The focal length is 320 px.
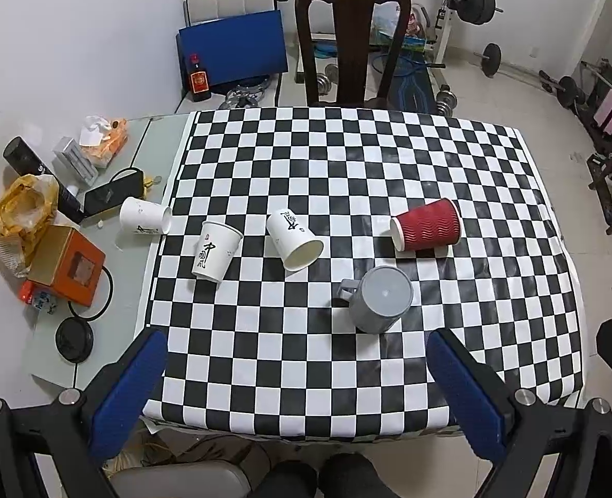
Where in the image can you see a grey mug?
(379,298)

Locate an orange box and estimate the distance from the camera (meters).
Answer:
(69,266), 0.440 meters

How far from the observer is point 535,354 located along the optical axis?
18.00 inches

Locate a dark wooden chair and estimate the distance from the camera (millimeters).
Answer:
[352, 42], 971 millimeters

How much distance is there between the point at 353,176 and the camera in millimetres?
623

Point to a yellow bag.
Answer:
(20, 212)

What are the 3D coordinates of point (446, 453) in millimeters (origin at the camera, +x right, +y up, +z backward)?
(546, -790, -945)

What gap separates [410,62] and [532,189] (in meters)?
1.493

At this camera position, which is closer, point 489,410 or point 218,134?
point 489,410

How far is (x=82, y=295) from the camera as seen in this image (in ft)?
1.571

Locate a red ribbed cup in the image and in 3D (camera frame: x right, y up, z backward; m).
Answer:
(427, 226), at (0.202, 0.036, -0.497)

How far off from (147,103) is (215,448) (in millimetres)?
1263

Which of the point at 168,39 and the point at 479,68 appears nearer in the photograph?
the point at 168,39

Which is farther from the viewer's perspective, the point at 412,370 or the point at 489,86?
the point at 489,86

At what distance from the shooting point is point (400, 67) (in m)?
1.653

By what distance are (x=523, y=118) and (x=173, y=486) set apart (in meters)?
2.769

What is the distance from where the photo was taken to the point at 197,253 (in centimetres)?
49.7

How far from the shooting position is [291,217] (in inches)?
20.54

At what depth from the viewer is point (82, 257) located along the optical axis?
0.474 m

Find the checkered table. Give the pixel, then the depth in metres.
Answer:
[344,176], 0.623 metres

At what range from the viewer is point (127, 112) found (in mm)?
802

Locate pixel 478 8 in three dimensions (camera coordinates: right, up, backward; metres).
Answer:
(1.082, 1.451, -1.297)

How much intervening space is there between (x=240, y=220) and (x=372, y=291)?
28.9 cm
